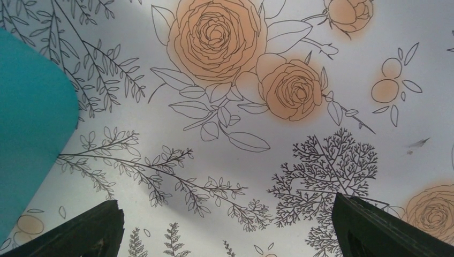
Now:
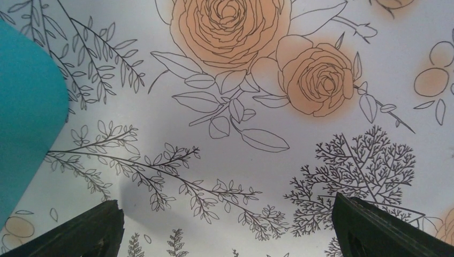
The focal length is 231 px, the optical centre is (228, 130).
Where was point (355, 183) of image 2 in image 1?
[328, 178]
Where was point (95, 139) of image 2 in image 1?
[101, 143]
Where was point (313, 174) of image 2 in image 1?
[291, 171]
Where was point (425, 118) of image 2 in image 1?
[382, 120]
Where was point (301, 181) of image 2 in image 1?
[282, 177]
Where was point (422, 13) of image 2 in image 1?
[373, 35]
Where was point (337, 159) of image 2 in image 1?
[311, 157]
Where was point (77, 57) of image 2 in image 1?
[87, 72]
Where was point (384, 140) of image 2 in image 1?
[350, 139]
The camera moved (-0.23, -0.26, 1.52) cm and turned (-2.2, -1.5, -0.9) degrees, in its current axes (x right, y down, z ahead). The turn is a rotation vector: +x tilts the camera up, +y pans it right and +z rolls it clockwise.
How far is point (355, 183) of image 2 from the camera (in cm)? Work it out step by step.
Match in image 1: (328, 178)
Lens distortion: small
Without the rotation = (328, 178) rotated by (2.2, 1.5, 0.9) degrees = (334, 171)
Disparity in x = 334 - 355 = -21 px
Pixels from centre = 334 - 228 = 106 px
Depth = (focal length * move right - pixels from centre * move ahead) / disparity = (231 * (-0.23) - 106 * 1.52) / (-21) = (-53.13 - 161.12) / (-21) = -214.25 / (-21) = 10.2 cm
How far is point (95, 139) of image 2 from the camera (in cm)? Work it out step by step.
Match in image 1: (101, 143)
Lens distortion: small
Without the rotation = (101, 143) rotated by (2.2, 1.5, 0.9) degrees = (109, 132)
Disparity in x = 109 - 95 = 14 px
Pixels from centre = 109 - 228 = -119 px
Depth = (focal length * move right - pixels from centre * move ahead) / disparity = (231 * (-0.23) - (-119) * 1.52) / 14 = (-53.13 - (-180.88)) / 14 = 127.75 / 14 = 9.1 cm
